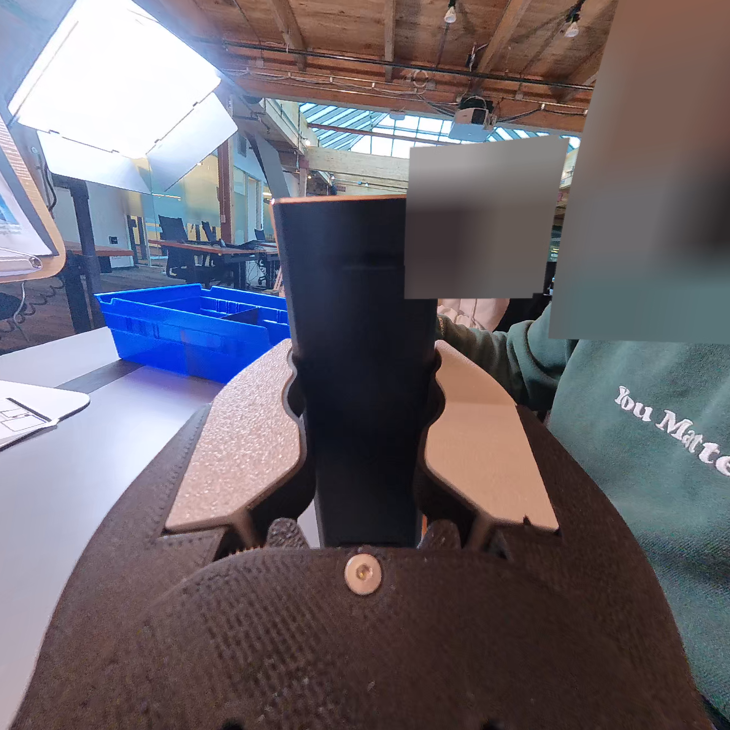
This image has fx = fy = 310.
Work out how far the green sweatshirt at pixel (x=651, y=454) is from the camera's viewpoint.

23.4 cm

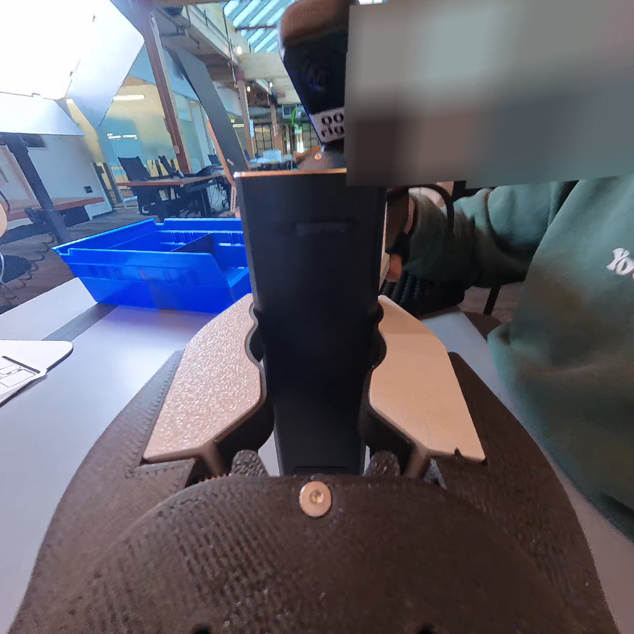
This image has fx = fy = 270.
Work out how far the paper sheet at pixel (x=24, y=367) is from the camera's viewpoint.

32.3 cm

